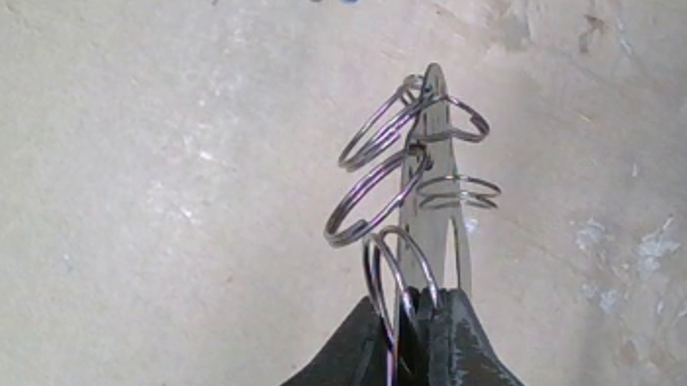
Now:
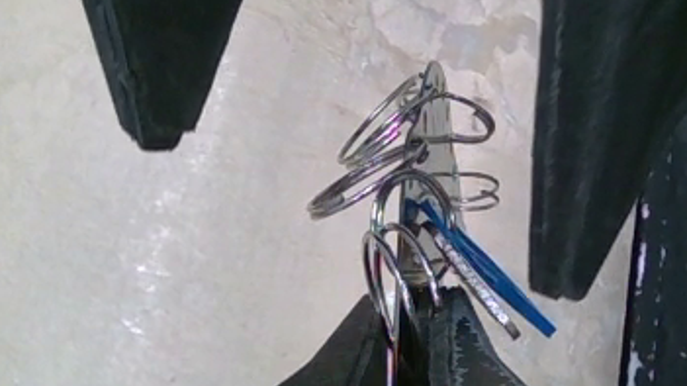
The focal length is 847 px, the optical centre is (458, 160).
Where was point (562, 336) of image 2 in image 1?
[651, 291]
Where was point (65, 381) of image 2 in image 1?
[117, 264]
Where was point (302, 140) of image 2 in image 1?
[393, 38]
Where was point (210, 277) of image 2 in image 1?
[279, 175]
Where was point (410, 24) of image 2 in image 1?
out of view
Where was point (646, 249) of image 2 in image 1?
out of view
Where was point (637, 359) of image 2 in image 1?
out of view
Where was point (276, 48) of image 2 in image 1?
out of view
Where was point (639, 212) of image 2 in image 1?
out of view
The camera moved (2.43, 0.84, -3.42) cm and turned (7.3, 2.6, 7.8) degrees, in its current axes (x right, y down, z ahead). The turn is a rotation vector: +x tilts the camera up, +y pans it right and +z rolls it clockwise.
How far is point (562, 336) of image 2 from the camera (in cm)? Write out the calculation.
In image 1: (651, 291)
Lens distortion: small
With the camera's turn undone = (651, 291) rotated by (-7.3, -2.6, -7.8) degrees = (639, 376)
Shift in x = 639 - 562 = 77 px
Pixels from centre = 639 - 458 = 181 px
Depth = (focal length · move right - pixels from centre · move ahead) / shift = (847 · 2.43 - 181 · (-3.42)) / 77 = (2058.21 - (-619.02)) / 77 = 2677.23 / 77 = 34.8 cm
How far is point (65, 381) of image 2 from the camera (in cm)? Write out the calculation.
In image 1: (117, 264)
Lens distortion: small
With the camera's turn undone = (117, 264) rotated by (-7.3, -2.6, -7.8) degrees = (87, 430)
Shift in y = 430 - 381 = 49 px
Pixels from centre = 430 - 160 = 270 px
Depth = (focal length · move down - pixels from centre · move ahead) / shift = (847 · 0.84 - 270 · (-3.42)) / 49 = (711.48 - (-923.4)) / 49 = 1634.88 / 49 = 33.4 cm
